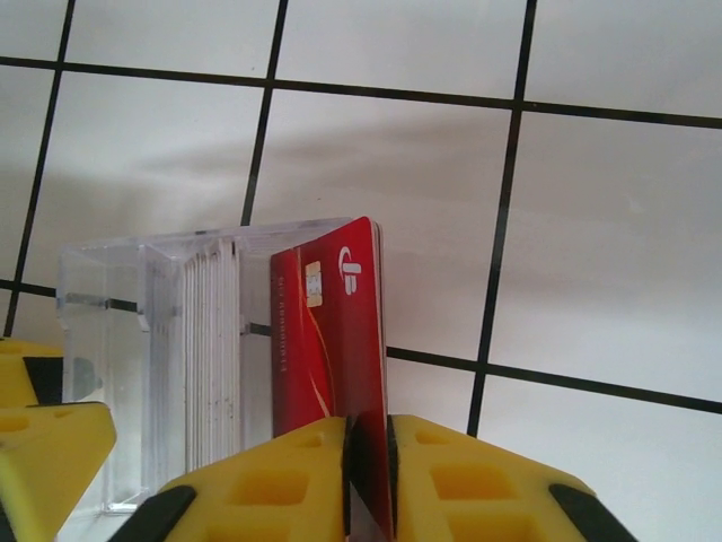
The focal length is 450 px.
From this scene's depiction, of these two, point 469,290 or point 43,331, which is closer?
point 469,290

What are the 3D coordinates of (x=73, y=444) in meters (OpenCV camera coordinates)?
(-0.085, 0.050, 0.131)

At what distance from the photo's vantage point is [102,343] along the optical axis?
0.186 metres

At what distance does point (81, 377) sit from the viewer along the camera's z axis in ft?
0.591

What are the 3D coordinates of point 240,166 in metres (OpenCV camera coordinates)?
(-0.049, -0.045, 0.183)

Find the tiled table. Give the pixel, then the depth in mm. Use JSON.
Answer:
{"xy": [609, 226], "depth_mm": 162}

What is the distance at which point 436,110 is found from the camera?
0.568 ft

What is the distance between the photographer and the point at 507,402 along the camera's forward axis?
0.163 meters

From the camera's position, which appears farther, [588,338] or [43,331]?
[43,331]

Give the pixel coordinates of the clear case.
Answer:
[148, 340]

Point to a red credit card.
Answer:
(333, 328)

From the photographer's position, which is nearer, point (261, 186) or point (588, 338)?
point (588, 338)

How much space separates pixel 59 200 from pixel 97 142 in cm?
3.0

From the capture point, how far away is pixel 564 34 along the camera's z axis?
0.168 meters

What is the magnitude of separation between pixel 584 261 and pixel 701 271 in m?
0.039

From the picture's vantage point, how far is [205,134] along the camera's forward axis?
0.186 meters

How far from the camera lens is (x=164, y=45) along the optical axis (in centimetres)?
19.1

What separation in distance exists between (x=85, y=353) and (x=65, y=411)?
0.058 metres

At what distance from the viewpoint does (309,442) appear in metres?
0.079

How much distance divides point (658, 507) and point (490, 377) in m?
0.071
